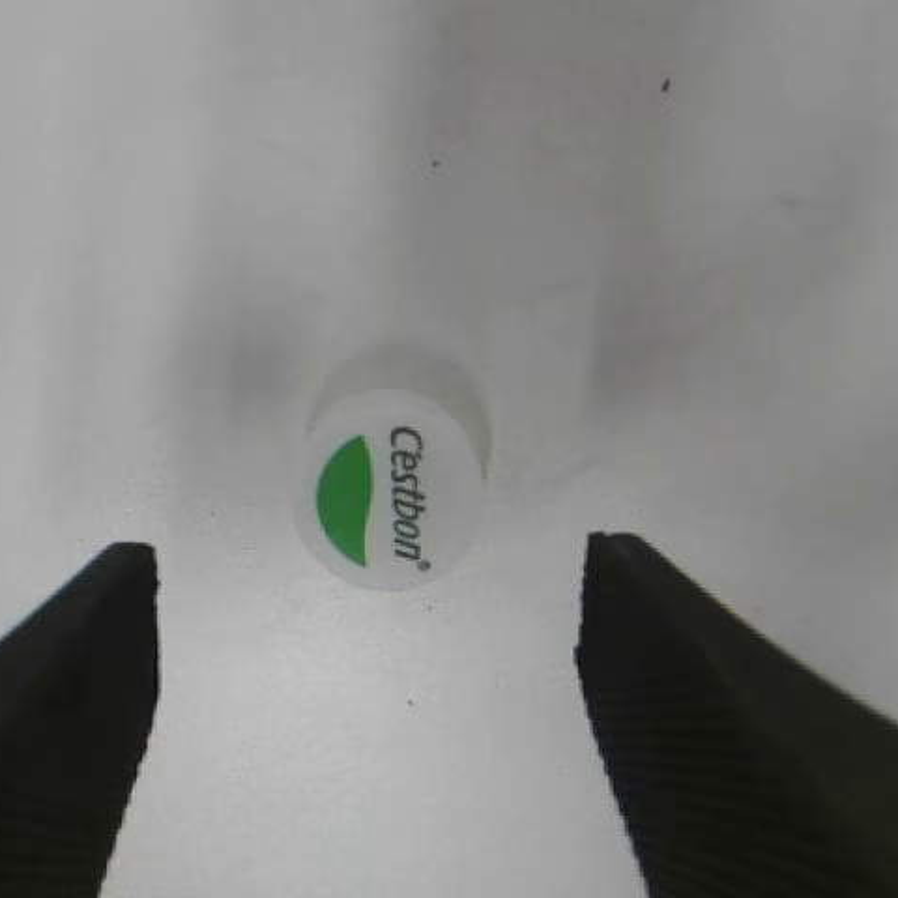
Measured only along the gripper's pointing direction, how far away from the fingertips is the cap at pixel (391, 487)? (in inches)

~1.0 in

